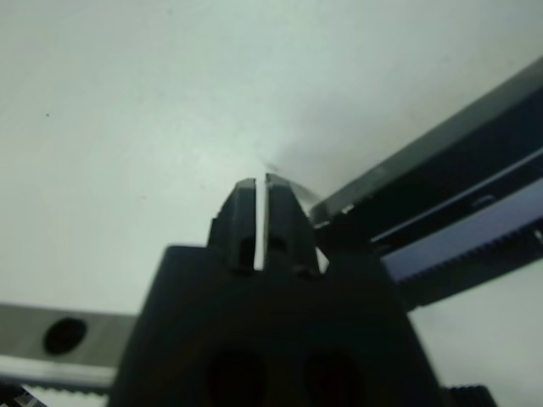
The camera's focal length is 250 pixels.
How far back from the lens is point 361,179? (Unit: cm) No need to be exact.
Roughly 12 cm from the viewpoint.
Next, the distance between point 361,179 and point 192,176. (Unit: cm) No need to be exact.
It's about 9 cm.
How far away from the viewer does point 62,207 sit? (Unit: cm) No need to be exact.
It's roughly 20 cm from the lens.
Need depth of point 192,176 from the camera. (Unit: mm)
It's roughly 148 mm from the lens.
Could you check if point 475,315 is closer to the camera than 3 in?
No.
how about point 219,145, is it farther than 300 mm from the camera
No.
